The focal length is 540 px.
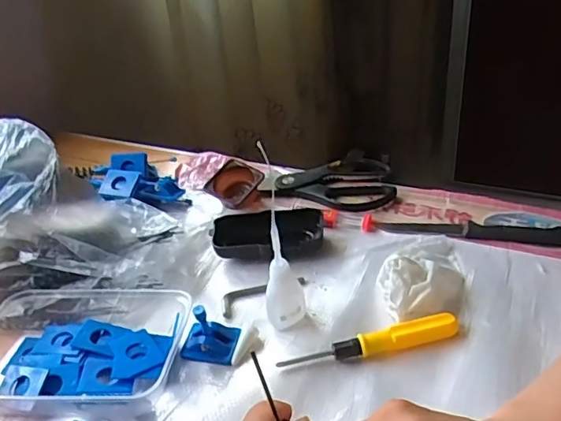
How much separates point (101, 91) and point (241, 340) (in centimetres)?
90.6

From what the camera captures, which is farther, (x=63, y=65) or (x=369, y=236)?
(x=63, y=65)

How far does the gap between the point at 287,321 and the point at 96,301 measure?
169mm

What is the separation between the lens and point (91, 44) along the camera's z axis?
3.616ft

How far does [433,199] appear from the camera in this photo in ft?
1.931

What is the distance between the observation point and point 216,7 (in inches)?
45.99

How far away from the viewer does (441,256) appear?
0.504 meters

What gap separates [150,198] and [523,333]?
39.8 centimetres

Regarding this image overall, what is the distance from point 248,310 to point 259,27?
1.292 meters

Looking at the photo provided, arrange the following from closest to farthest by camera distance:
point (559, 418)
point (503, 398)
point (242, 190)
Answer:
point (559, 418) < point (503, 398) < point (242, 190)

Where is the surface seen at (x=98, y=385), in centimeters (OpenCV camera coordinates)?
(-14.0, 13.4, 41.6)

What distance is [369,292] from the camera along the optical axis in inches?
18.83

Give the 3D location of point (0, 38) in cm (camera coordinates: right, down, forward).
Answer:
(-41.6, -25.6, 80.3)

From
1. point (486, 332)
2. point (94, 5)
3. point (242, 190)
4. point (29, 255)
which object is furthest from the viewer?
point (94, 5)

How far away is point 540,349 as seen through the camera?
0.415 meters

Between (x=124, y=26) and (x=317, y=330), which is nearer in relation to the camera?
(x=317, y=330)

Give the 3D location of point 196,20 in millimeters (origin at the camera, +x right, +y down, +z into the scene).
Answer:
(-179, -404, 1153)

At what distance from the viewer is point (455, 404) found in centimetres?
38.8

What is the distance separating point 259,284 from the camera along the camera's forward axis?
498mm

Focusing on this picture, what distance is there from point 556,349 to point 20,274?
44.9 centimetres

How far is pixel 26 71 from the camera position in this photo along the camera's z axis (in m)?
0.855

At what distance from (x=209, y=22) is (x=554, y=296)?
3.107ft

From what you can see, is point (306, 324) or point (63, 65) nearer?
point (306, 324)
